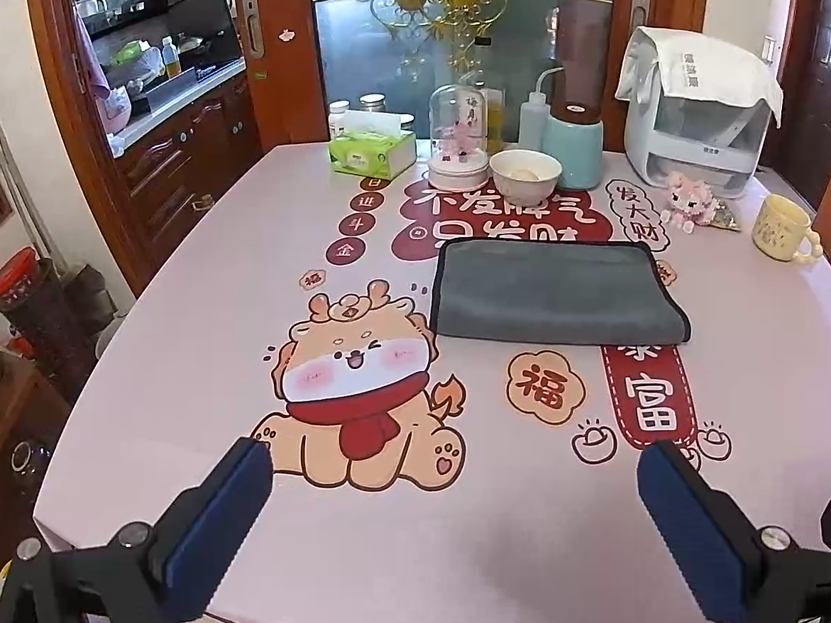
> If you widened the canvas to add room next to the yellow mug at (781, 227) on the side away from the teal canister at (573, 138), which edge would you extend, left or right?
right
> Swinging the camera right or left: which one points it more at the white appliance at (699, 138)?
right
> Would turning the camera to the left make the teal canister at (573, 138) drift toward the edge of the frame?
yes
